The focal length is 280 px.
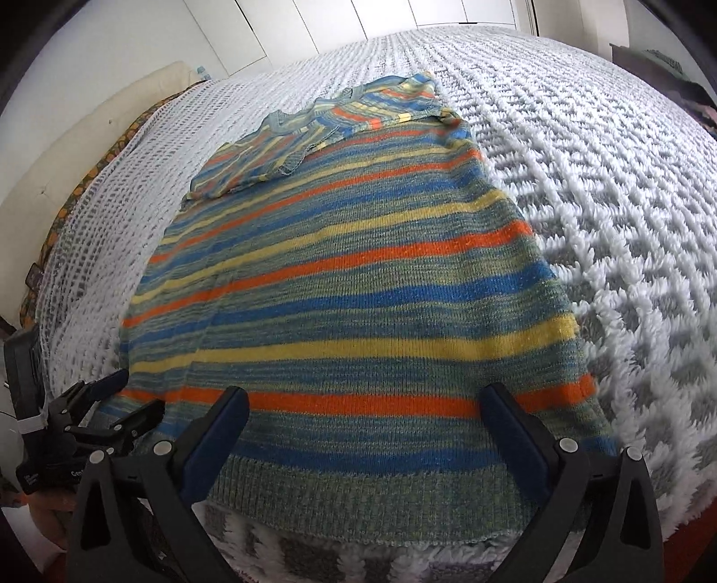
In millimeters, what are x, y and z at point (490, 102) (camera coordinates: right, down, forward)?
(177, -275, 269)

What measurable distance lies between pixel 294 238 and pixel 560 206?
8.48 inches

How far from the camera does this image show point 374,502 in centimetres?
9.5

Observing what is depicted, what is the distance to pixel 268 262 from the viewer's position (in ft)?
0.698

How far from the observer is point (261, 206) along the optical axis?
276 millimetres

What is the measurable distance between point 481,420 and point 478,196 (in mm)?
157

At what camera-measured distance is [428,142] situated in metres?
0.248

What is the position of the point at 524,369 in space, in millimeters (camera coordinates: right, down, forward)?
(78, 31, 111)

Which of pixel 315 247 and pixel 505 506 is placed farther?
pixel 315 247

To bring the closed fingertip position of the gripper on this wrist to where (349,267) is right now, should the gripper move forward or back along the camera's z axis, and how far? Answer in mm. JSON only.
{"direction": "forward", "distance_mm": 53}

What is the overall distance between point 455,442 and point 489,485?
25 millimetres

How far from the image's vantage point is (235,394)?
0.342 feet

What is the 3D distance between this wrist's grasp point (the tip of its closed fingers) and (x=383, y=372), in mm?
11

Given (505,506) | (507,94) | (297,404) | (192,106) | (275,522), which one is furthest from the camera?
(192,106)

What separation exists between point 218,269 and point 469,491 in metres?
0.258

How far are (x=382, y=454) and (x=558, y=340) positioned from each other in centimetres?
9.9

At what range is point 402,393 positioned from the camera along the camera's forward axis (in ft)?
0.407

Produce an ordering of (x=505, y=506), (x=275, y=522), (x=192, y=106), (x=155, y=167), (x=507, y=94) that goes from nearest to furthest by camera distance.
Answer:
(x=505, y=506) < (x=275, y=522) < (x=507, y=94) < (x=155, y=167) < (x=192, y=106)

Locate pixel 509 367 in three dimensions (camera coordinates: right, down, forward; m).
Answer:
(0.072, 0.030, 0.115)

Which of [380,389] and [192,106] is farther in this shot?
[192,106]

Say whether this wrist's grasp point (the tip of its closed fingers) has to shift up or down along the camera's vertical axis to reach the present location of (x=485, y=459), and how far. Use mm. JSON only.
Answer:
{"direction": "down", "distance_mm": 28}

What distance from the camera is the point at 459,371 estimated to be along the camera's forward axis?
0.123m

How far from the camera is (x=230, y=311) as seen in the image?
195 mm

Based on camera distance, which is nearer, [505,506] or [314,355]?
[505,506]

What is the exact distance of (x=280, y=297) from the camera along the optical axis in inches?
7.31

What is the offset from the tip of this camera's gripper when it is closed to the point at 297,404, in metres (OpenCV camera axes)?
(-0.034, 0.017, 0.007)

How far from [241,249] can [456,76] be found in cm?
47.7
